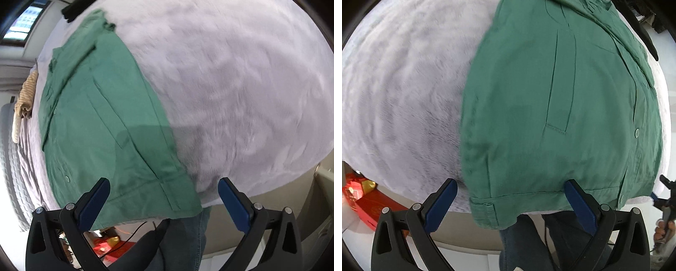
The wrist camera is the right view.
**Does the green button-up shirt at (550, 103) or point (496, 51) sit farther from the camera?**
the green button-up shirt at (550, 103)

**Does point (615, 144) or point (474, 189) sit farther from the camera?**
point (615, 144)

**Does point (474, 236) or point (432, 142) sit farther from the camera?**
point (474, 236)

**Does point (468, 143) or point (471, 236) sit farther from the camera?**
point (471, 236)

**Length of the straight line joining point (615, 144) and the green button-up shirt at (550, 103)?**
about 0.115 m

